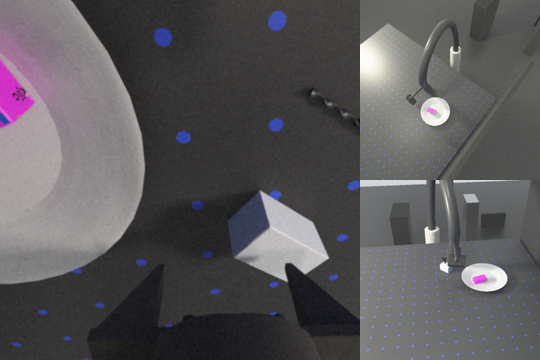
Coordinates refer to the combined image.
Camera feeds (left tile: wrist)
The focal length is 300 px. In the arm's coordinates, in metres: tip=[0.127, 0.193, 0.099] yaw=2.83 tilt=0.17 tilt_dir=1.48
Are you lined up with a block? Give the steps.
Block: at (274, 237)
Spot straight below the gripper: (219, 218)
Offset right in the image ≈ 0.027 m
Offset up in the image ≈ 0.014 m (measured parallel to the ground, though from here the point appears below the landing spot)
Image right, in the arm's axes = (cos(yaw), sin(yaw)) = (cos(2.83), sin(2.83)) = (-0.952, 0.307)
Image up, in the arm's axes = (-sin(yaw), cos(yaw)) = (-0.307, -0.952)
Move = offset right × image right + offset up × image up = 0.027 × (-0.952, 0.307) + 0.014 × (-0.307, -0.952) = (-0.030, -0.005) m
Target = tip + move = (0.127, 0.193) + (-0.030, -0.005) = (0.097, 0.188) m
Length of the move = √((-0.030)² + (-0.005)²) = 0.030 m
Lined up (within 0.02 m)? 0.030 ≥ 0.02, so no
